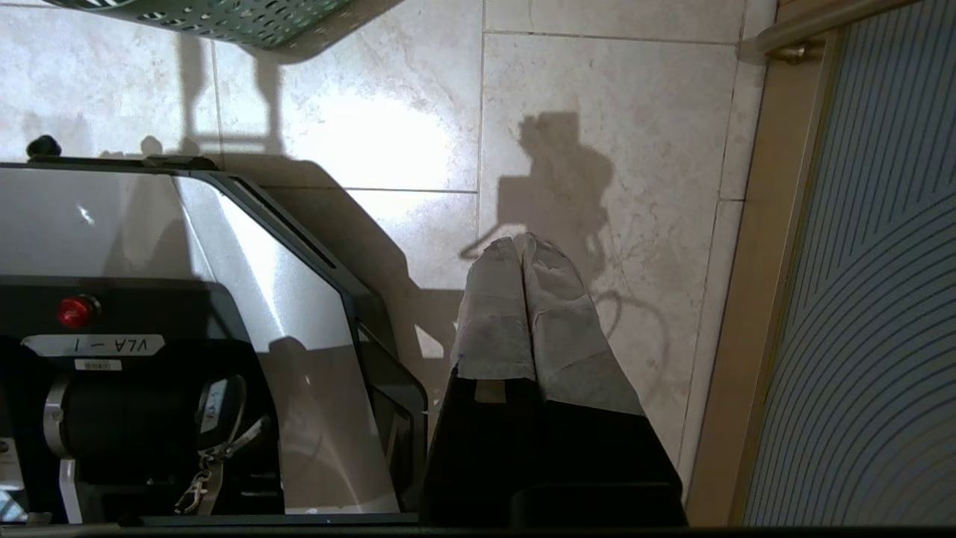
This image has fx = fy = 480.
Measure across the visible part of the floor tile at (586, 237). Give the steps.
Physical span ≈ 32.9 cm
Edges: (479, 223), (707, 254)
Apparent span = √((707 - 479)² + (254 - 223)²) = 230 px
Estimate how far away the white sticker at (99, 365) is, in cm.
42.8
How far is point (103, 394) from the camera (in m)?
0.50
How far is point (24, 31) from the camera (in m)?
0.57
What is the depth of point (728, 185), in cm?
65.3
